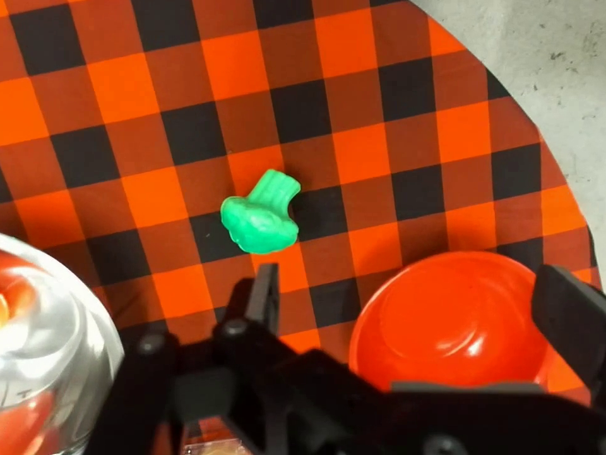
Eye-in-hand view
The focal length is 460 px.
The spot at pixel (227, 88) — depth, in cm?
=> 34.3cm
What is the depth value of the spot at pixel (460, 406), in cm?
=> 9.2cm
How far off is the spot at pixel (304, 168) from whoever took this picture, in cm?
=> 36.1cm
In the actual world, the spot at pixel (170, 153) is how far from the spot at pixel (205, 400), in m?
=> 0.271m
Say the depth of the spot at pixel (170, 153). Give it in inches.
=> 14.0in
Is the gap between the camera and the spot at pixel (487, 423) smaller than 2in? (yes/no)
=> No
